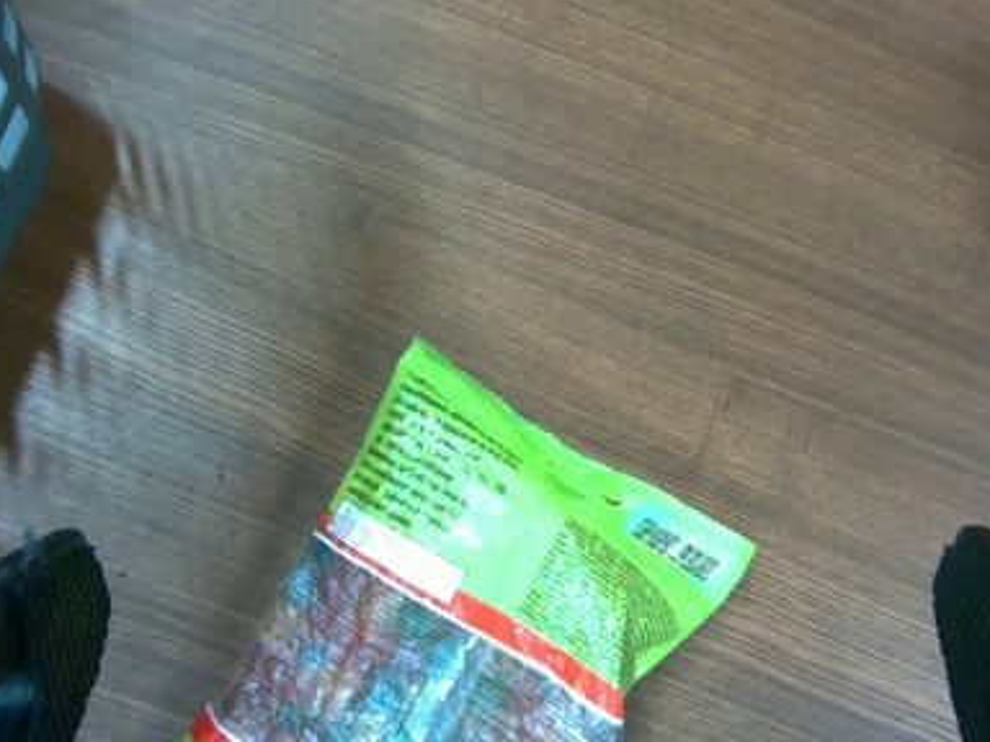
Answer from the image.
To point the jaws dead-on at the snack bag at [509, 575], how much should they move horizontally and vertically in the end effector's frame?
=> left by 0.2 inches, then down by 5.2 inches
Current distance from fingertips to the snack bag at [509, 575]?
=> ~7.3 inches
